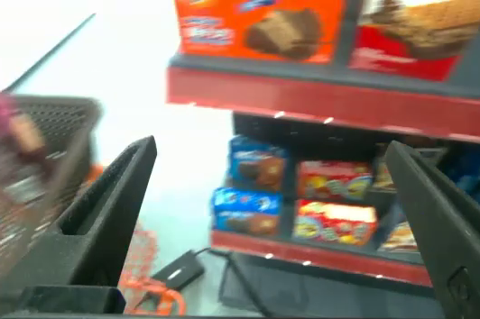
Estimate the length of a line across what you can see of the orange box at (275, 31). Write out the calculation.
Actual size ≈ 17.0 cm
Endpoints: (180, 31), (338, 31)
Size in the image = 338 - 180 = 158 px
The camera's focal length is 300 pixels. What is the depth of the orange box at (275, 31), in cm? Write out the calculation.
Distance from the camera = focal length × actual size / size in the image = 300 × 17.0 / 158 = 32.3 cm
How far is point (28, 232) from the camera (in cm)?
27.2
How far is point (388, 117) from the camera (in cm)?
31.4
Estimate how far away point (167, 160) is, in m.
1.433
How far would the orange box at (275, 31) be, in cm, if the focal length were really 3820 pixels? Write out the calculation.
Distance from the camera = focal length × actual size / size in the image = 3820 × 17.0 / 158 = 411.0 cm
